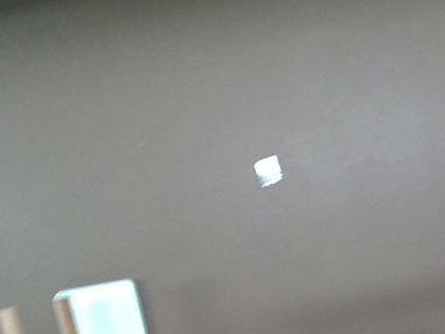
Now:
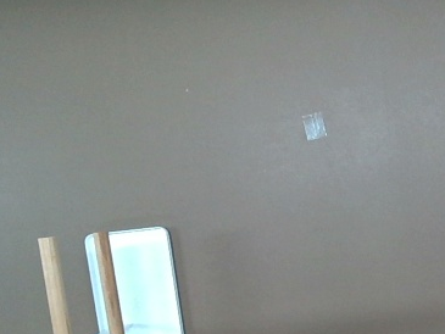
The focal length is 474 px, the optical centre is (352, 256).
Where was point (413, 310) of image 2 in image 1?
out of view
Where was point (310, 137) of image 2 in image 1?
[265, 182]
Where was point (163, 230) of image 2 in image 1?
[131, 282]
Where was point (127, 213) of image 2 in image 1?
[94, 268]
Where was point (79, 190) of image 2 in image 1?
[46, 249]
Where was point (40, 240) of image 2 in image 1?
[2, 312]
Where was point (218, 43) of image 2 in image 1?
[168, 95]
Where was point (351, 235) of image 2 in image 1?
[314, 275]
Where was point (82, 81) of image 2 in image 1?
[39, 142]
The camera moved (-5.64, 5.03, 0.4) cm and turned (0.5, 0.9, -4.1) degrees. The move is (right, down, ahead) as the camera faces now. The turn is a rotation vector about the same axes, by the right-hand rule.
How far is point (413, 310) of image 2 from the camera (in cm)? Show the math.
Match in image 1: out of view, so can't triangulate
Estimated depth ~ 58.5 cm
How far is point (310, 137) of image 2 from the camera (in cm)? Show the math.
Match in image 1: (265, 182)
Lens distortion: small
Without the rotation = (265, 182) rotated by (-0.5, -0.9, 4.1) degrees = (263, 180)
Shift in x = 263 - 310 = -47 px
Pixels from centre = 263 - 352 = -89 px
Depth = (focal length * move right - pixels from centre * move ahead) / shift = (474 * (-5.64) - (-89) * 0.4) / (-47) = (-2673.36 - (-35.6)) / (-47) = -2637.76 / (-47) = 56.1 cm
